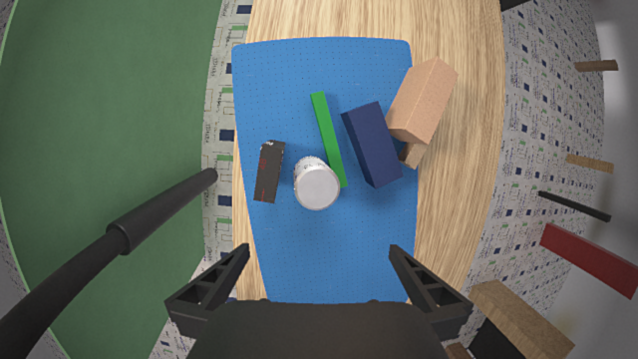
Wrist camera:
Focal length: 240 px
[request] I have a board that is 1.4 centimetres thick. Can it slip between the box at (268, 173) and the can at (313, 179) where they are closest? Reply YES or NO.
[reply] YES.
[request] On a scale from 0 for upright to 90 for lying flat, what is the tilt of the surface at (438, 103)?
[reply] 90°.
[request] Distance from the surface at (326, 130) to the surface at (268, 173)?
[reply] 15.8 centimetres.
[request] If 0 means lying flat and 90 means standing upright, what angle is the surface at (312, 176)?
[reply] 1°.
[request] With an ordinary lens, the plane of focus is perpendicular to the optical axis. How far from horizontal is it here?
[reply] 14°.
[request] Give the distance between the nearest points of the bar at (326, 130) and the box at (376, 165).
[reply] 2.3 centimetres.
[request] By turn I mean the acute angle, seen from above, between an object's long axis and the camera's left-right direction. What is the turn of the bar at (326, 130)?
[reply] 75°.
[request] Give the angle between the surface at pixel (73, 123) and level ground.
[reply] 90°.
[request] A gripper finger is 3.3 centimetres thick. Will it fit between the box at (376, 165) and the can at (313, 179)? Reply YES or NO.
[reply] YES.
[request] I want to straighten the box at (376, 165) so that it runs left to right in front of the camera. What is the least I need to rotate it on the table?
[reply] 68°.
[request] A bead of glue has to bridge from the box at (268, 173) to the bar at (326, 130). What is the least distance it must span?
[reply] 6.6 centimetres.
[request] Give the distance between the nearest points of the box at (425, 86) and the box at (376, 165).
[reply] 0.7 centimetres.
